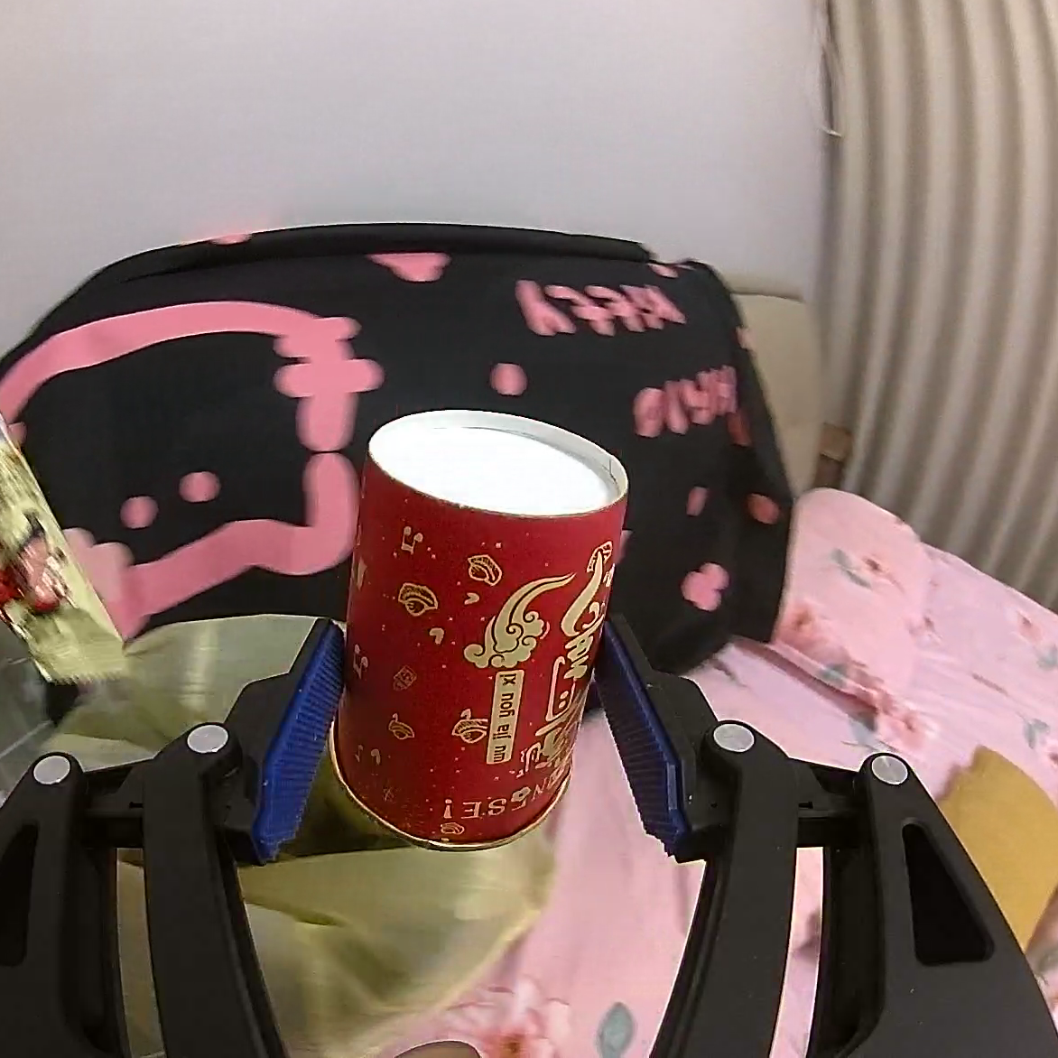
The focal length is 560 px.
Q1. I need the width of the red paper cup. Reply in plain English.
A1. Maybe 48 millimeters.

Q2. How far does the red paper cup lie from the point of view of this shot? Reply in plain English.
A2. Depth: 88 millimeters.

